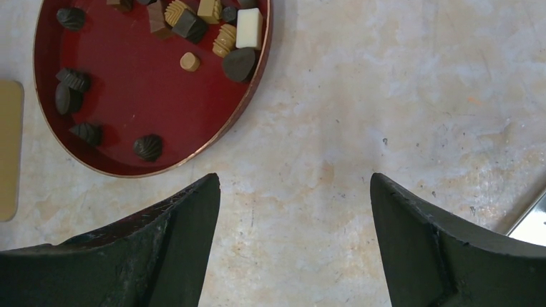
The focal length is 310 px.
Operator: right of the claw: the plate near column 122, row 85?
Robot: No.
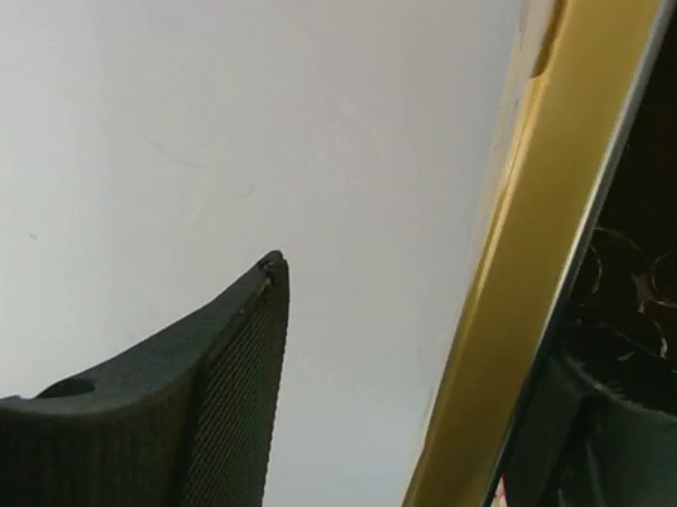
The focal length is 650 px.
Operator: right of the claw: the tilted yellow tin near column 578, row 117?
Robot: Yes.
